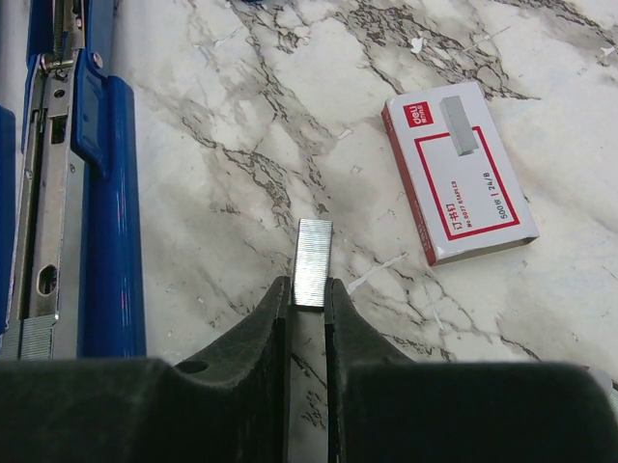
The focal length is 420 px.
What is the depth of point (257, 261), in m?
0.158
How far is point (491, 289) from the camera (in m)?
0.153
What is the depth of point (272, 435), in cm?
8.3
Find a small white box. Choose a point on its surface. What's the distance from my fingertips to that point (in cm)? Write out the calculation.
Where the fingertips would meet: at (313, 287), depth: about 14.9 cm
Small white box: at (468, 204), depth: about 15.2 cm
Forward = object depth - fingertip depth = 15.2 - 14.9 = 0.3 cm
Right of the fingertips: about 5.7 cm
Down from the fingertips: about -2.9 cm
Straight-line distance = sqrt(forward^2 + right^2 + down^2) = sqrt(0.3^2 + 5.7^2 + (-2.9)^2) = 6.4 cm
